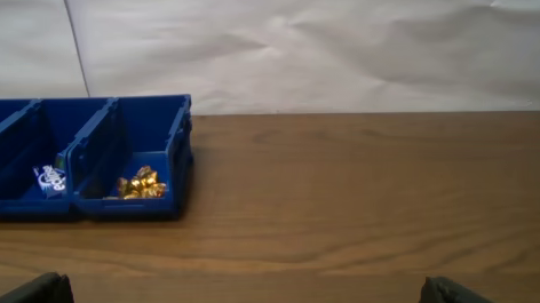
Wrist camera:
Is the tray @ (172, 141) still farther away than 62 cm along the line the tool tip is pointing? no
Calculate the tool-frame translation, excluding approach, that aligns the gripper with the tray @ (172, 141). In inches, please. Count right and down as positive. -3.2, 3.3
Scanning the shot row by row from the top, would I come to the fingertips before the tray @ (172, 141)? no
